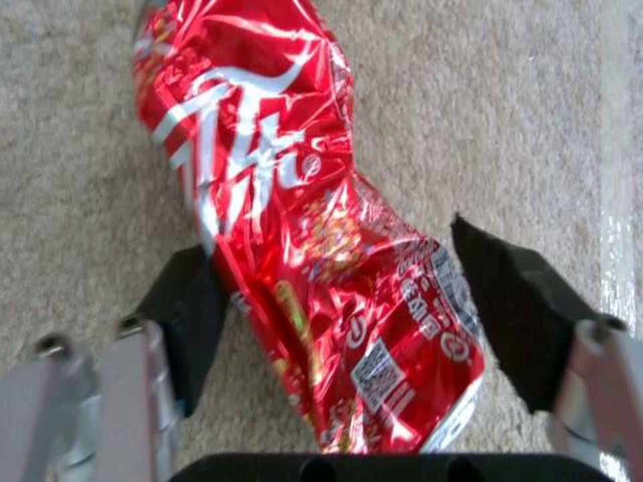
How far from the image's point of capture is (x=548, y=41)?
0.248m

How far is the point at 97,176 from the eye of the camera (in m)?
0.111

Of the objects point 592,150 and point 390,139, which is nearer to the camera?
point 390,139

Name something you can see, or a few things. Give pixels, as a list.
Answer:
- crushed red can (315, 242)

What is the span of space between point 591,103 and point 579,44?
0.039 meters

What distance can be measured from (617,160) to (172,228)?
33.5 centimetres

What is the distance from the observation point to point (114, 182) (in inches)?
4.42

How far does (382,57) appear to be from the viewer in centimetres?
17.4

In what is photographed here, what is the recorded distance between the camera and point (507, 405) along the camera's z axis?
17.6 cm

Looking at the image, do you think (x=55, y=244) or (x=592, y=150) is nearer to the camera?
(x=55, y=244)

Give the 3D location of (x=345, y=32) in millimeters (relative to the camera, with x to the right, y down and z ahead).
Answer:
(11, -79, 165)

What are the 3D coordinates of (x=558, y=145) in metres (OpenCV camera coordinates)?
(0.169, -0.051, 0.233)

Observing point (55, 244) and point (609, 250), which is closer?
point (55, 244)

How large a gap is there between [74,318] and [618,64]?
41.4 centimetres

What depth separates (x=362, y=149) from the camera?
0.159 m

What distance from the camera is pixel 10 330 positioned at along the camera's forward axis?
0.096 metres

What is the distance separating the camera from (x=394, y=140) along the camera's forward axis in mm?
169

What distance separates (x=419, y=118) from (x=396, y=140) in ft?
0.069
